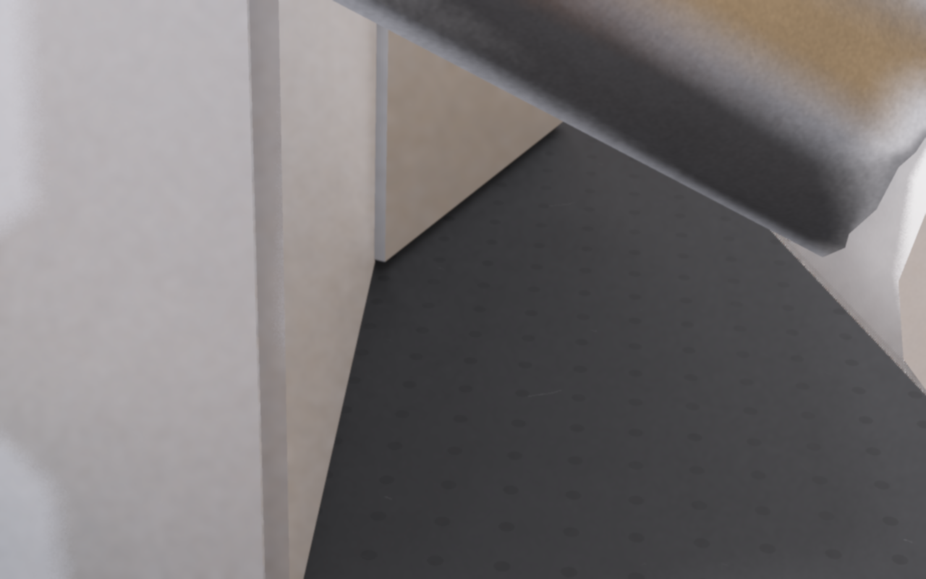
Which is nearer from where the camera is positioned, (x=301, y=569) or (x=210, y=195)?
(x=210, y=195)

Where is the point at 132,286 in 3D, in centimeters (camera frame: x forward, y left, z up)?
(46.2, 9.5, 0.1)

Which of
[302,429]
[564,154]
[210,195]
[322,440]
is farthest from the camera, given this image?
[564,154]

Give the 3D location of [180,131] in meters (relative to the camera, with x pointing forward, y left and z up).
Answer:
(0.439, 0.077, 0.043)

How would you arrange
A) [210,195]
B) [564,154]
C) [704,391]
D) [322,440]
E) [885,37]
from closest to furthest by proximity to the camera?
[885,37] < [210,195] < [322,440] < [704,391] < [564,154]

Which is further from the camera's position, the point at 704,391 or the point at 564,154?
the point at 564,154

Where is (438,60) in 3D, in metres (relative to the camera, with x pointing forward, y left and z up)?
(0.758, 0.011, 0.108)

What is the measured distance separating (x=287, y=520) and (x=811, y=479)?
0.218 m

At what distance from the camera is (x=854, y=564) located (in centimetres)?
56.7

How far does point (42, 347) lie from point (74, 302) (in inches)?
0.74

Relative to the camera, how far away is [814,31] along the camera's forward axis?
284 mm

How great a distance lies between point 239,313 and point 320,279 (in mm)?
89

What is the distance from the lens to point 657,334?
710 millimetres

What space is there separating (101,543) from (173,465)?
0.130 ft

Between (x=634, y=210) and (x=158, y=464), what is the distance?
0.392 meters

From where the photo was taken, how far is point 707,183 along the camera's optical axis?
12.16 inches

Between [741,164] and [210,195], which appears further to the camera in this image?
[210,195]

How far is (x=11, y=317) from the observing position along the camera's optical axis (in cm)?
46.9

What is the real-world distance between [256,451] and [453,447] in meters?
0.150

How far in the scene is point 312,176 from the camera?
1.689 feet

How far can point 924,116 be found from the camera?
297 millimetres

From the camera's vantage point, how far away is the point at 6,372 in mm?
478

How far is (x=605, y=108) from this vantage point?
28.9cm
